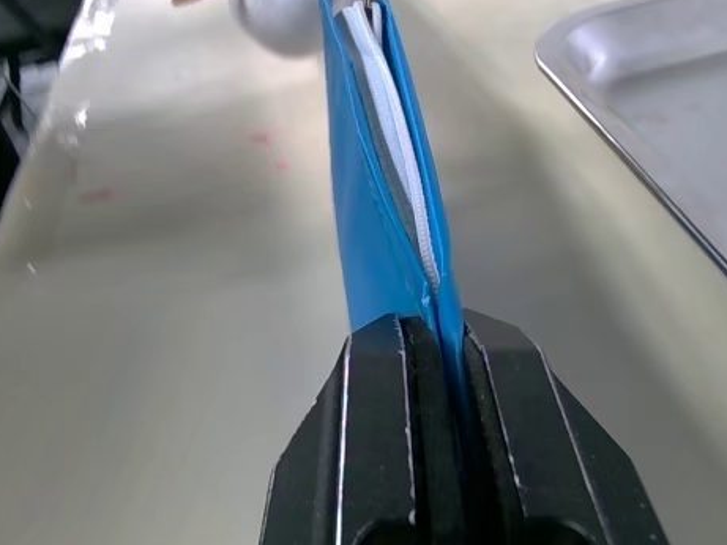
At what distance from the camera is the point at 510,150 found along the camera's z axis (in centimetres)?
24.9

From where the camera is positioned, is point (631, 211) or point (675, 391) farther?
point (631, 211)

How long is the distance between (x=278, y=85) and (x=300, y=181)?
94 mm

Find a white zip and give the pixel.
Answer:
[395,155]

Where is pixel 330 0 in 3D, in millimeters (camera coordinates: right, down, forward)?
(-9, -75, 173)

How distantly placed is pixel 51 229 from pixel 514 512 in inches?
10.19

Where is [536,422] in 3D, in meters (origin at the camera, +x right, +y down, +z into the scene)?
(0.018, 0.016, 0.065)

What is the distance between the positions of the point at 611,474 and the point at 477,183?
0.184 m

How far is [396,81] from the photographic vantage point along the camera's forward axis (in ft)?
0.429

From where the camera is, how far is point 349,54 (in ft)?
0.473

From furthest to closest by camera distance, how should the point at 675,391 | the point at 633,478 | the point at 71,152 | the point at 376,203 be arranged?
1. the point at 71,152
2. the point at 675,391
3. the point at 376,203
4. the point at 633,478

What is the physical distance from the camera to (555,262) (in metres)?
0.199

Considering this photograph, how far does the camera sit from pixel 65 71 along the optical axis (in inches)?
15.73

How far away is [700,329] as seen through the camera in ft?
0.560

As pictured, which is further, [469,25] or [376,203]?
[469,25]

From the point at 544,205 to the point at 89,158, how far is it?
22.0cm

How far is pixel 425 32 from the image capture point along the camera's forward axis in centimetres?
34.8

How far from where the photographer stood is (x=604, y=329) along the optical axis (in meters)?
0.176
